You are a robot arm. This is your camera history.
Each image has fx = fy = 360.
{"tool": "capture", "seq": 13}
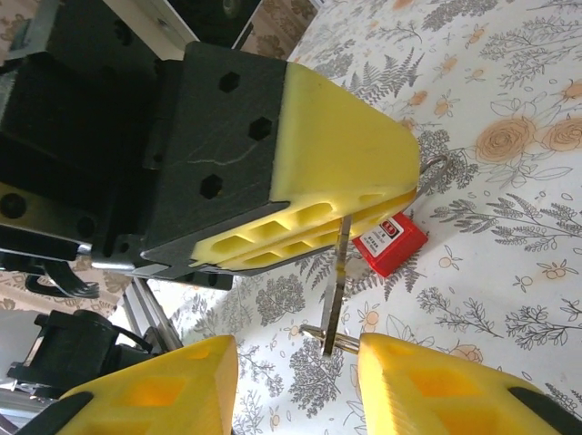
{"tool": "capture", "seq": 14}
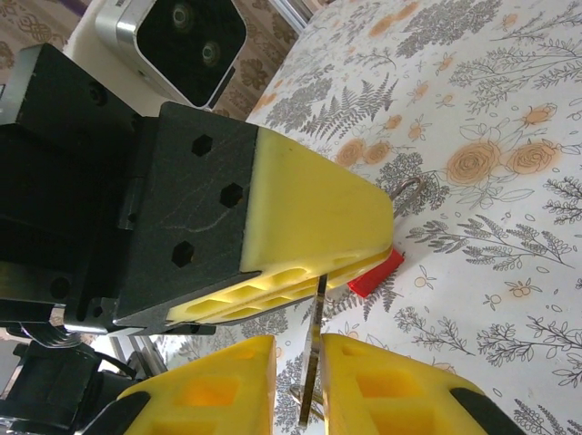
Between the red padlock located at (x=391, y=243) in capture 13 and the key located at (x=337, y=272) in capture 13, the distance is 18.5 centimetres.
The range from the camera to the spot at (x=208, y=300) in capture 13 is 45.1 centimetres.
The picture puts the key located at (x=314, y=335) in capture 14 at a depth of 8.7 centimetres.
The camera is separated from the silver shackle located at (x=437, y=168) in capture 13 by 29.5 centimetres.
